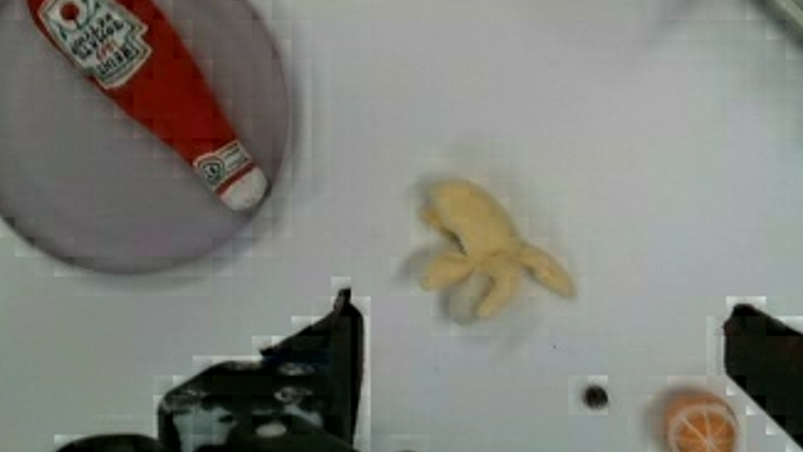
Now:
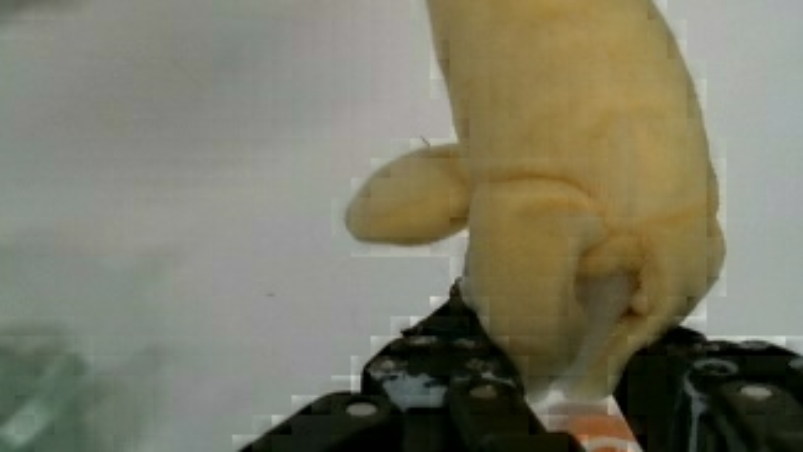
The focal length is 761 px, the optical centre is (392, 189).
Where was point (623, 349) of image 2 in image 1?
moved
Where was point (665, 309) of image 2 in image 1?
moved
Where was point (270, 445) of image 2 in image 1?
on the gripper
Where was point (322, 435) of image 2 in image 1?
on the gripper
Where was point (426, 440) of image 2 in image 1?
on the gripper
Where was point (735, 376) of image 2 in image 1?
on the gripper
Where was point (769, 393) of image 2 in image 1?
on the gripper
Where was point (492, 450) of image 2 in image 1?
on the gripper
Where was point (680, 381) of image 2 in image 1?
on the gripper
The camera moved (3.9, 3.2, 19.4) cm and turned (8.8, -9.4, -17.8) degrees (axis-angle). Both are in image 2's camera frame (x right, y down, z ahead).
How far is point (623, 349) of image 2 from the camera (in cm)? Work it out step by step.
In image 1: it moved, so can't triangulate
Depth by eye ≈ 15.3 cm
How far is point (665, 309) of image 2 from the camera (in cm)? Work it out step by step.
In image 1: it moved, so can't triangulate
Depth by eye ≈ 14.7 cm
